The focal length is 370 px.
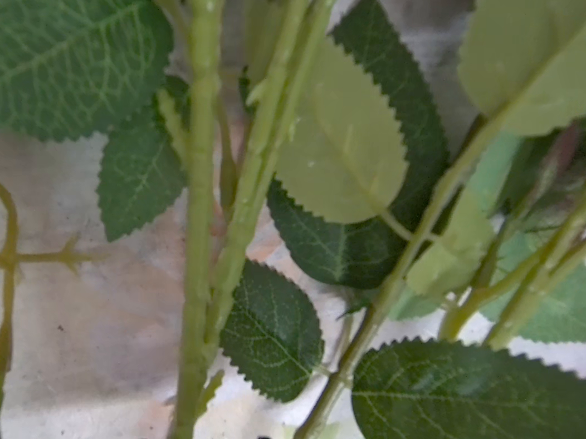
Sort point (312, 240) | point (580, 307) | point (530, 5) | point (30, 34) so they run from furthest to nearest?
1. point (580, 307)
2. point (312, 240)
3. point (530, 5)
4. point (30, 34)

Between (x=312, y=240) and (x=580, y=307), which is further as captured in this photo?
(x=580, y=307)

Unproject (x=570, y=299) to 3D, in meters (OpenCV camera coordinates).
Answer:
(0.081, 0.024, 0.135)

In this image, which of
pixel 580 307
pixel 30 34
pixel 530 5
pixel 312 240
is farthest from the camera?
pixel 580 307

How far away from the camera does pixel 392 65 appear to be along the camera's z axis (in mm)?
106

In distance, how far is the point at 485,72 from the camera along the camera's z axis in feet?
0.293

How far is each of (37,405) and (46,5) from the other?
0.095 m

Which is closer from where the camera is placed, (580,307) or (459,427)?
(459,427)

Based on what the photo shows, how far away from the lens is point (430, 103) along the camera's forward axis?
106 millimetres

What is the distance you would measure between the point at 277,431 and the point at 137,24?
4.53 inches

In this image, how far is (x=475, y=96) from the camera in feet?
0.296

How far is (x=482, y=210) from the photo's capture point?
0.114 m

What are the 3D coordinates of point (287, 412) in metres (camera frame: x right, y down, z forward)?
(-0.002, 0.059, 0.121)

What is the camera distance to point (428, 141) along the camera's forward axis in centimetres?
10.5

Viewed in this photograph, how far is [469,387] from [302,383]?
4.2 cm

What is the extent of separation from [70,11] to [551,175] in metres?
0.120

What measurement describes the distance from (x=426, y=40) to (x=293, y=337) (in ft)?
0.281

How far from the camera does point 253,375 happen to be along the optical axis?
0.099 metres

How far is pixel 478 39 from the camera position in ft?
0.290

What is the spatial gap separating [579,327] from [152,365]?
0.427 feet

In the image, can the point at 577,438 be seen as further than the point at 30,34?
Yes

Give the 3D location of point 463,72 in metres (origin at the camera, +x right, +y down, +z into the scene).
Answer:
(0.033, -0.028, 0.090)

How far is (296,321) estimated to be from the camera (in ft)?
0.372
